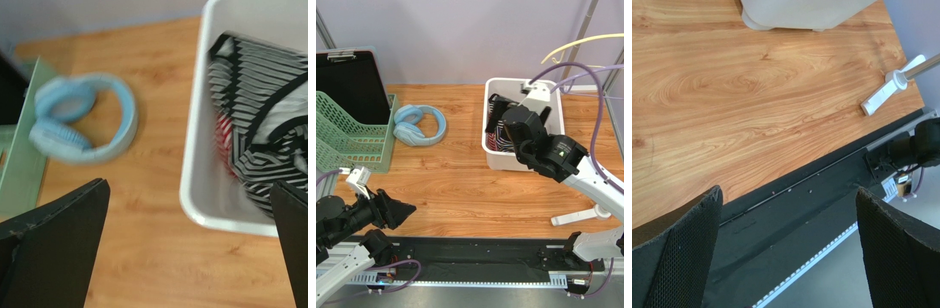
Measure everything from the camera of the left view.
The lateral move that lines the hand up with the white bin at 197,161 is 0.4 inches to the right.
